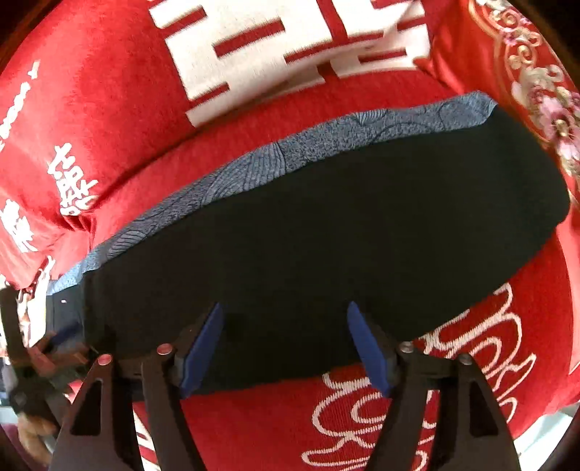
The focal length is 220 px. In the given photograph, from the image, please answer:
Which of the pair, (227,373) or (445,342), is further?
(227,373)

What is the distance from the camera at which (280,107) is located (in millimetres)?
206

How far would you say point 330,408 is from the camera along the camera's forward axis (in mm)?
111

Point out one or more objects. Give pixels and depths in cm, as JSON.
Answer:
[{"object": "waistband", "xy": [276, 163], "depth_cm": 15.4}, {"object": "pants", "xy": [326, 225], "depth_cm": 13.6}, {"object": "blanket", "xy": [120, 109], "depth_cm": 16.9}]

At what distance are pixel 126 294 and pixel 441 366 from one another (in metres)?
0.25

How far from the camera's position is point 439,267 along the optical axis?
0.356ft

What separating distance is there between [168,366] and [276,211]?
11.3 cm

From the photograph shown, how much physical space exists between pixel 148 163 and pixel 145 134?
6.4cm

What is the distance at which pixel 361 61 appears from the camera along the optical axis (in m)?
0.20

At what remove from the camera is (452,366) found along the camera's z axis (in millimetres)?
60

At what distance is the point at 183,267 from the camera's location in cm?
15.9

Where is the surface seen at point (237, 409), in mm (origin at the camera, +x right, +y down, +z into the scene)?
(-35, 115, 126)

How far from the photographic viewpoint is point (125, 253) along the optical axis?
0.19 m

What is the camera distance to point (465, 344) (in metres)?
0.10

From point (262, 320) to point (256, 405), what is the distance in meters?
0.06

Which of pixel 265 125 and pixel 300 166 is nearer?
pixel 300 166

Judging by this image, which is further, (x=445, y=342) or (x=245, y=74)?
(x=245, y=74)

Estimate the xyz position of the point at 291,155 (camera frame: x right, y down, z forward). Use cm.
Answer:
(0.4, -6.6, 15.2)
